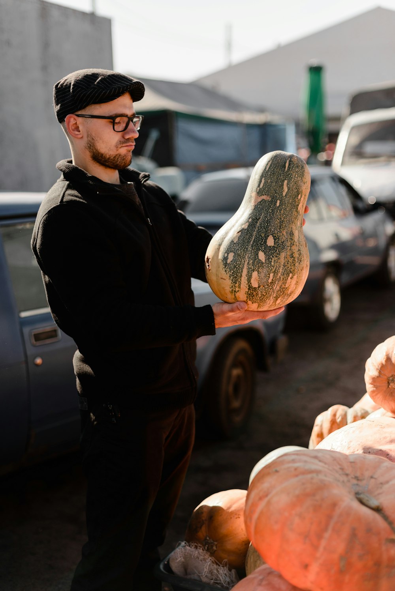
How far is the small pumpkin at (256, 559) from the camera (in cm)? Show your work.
Opposite edges: (250, 543), (250, 574)
Actual size ≈ 10.6 cm
Size in the image = 574 - 543 = 31 px
Focal length ≈ 550 px
Distance from the camera = focal length * actual size / size in the image = 550 * 10.6 / 31 = 188.1 cm
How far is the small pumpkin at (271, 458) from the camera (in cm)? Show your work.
Opposite edges: (248, 485), (305, 448)
Actual size ≈ 26.9 cm
Size in the image = sqrt((305 - 248)^2 + (485 - 448)^2) = 68 px
Distance from the camera = focal length * actual size / size in the image = 550 * 26.9 / 68 = 217.6 cm
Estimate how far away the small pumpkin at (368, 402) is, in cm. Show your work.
Opposite edges: (362, 396), (377, 409)
Actual size ≈ 9.6 cm
Size in the image = sqrt((377 - 362)^2 + (409 - 396)^2) = 20 px
Distance from the camera = focal length * actual size / size in the image = 550 * 9.6 / 20 = 264.0 cm
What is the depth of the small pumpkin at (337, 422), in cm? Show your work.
Opposite edges: (309, 449), (371, 411)
Actual size ≈ 31.9 cm
Size in the image = sqrt((371 - 309)^2 + (449 - 411)^2) = 73 px
Distance from the camera = focal length * actual size / size in the image = 550 * 31.9 / 73 = 240.3 cm
